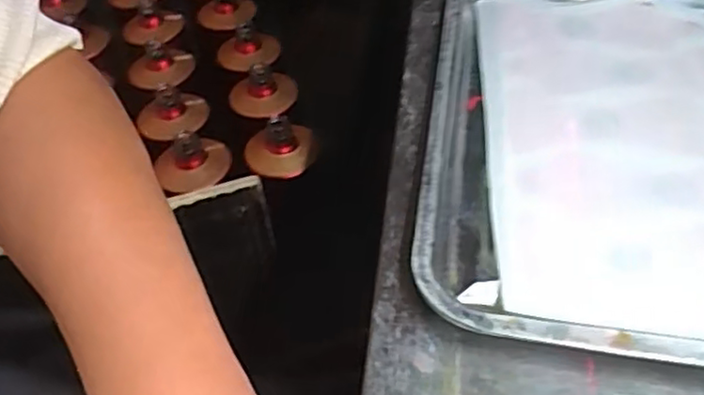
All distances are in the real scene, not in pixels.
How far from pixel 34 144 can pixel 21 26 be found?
0.07 m

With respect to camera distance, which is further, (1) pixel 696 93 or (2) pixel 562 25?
(2) pixel 562 25

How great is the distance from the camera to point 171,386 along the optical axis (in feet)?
0.72

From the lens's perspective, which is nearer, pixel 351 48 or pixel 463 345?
pixel 463 345

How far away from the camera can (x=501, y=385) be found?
31.7 centimetres

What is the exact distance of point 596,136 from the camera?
43.3 centimetres

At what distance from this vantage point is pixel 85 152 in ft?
0.91

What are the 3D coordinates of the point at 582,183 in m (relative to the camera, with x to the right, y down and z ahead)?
(0.141, -0.009, 0.407)

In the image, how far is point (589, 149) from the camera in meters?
0.42

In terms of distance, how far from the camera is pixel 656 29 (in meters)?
0.50

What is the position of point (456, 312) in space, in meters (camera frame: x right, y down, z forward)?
(0.049, 0.054, 0.317)

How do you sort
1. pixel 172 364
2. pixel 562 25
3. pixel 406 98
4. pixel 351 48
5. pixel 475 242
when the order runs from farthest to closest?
pixel 351 48
pixel 562 25
pixel 406 98
pixel 475 242
pixel 172 364

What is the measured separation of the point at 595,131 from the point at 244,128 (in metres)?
0.58

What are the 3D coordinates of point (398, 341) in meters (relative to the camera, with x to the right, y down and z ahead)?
(0.022, 0.070, 0.327)

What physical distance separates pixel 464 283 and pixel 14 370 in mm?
213

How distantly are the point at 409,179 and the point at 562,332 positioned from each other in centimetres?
13.0

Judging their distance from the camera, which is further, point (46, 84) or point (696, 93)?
point (696, 93)

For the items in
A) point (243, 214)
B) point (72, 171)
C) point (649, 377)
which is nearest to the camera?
point (72, 171)

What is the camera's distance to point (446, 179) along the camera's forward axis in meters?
0.39

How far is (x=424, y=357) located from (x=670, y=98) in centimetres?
27.6

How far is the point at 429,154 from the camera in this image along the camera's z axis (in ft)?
1.29

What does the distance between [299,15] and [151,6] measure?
64.9cm

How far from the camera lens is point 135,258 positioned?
0.26m
